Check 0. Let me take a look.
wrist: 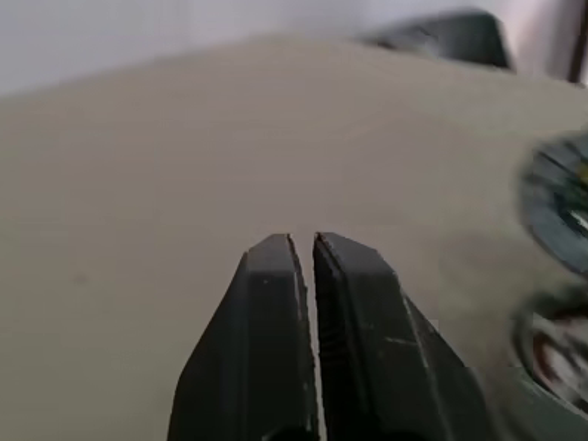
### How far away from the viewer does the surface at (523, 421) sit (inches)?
Approx. 9.2 inches

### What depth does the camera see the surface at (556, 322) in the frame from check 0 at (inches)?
Approx. 10.1 inches

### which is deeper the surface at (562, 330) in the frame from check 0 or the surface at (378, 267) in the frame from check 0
The surface at (562, 330) in the frame from check 0

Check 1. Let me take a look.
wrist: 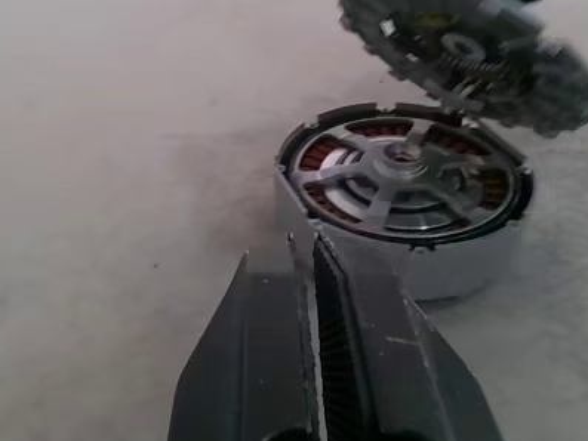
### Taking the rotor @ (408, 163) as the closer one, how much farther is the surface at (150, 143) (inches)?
Approx. 2.6 inches

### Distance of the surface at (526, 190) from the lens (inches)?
Approx. 8.1 inches

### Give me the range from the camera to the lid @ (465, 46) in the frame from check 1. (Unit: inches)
Approx. 7.5 inches

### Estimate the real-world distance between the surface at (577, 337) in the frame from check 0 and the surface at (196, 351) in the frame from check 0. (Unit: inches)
Approx. 8.6 inches

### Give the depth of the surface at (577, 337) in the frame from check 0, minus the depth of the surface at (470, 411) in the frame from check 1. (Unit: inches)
7.3 inches

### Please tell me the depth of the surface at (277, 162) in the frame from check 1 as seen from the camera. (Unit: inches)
Approx. 8.7 inches

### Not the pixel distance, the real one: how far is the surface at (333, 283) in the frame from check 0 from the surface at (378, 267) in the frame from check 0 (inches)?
Approx. 0.3 inches

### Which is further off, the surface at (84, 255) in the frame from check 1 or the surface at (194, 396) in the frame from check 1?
The surface at (84, 255) in the frame from check 1

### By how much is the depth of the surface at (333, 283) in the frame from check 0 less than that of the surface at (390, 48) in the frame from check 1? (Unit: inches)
5.1 inches

